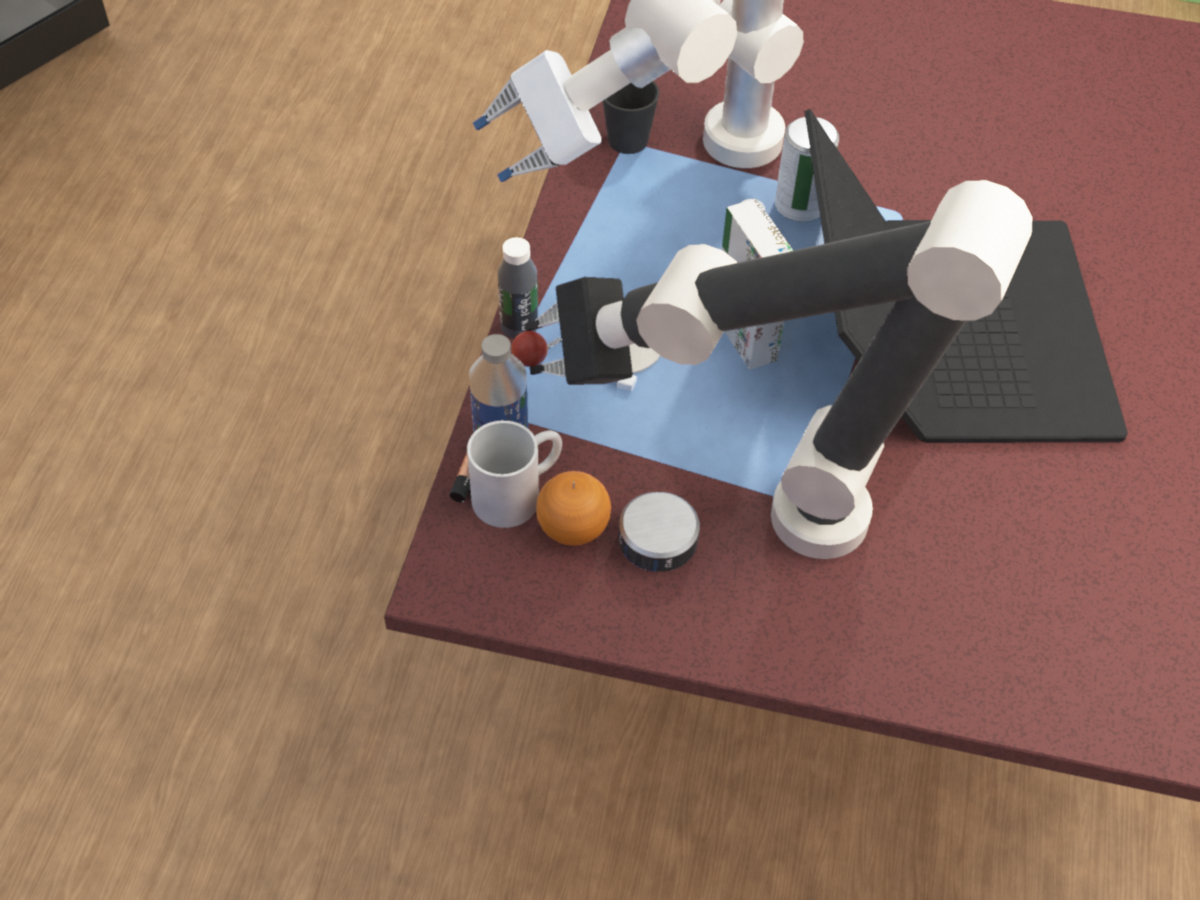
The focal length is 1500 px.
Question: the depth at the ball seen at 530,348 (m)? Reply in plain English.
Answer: Estimated at 1.62 meters.

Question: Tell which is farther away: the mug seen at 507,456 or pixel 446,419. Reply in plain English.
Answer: Pixel 446,419, by depth.

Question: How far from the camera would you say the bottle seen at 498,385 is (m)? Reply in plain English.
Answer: Somewhere near 1.58 meters.

